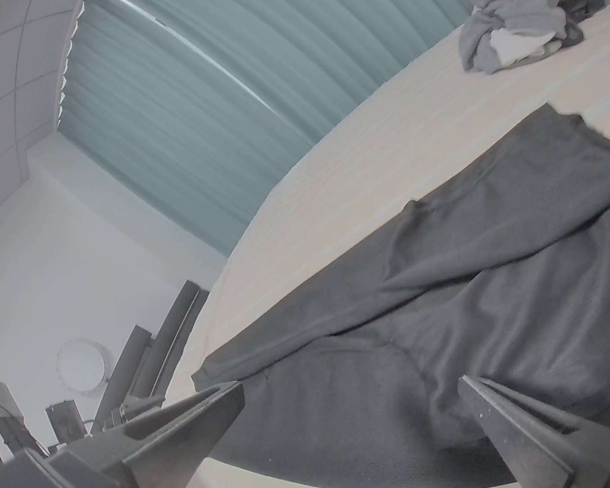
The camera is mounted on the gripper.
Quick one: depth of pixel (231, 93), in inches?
59.0in

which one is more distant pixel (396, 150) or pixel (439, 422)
pixel (396, 150)

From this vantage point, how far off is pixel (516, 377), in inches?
2.5in

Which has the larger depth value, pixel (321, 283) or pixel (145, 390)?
pixel (145, 390)

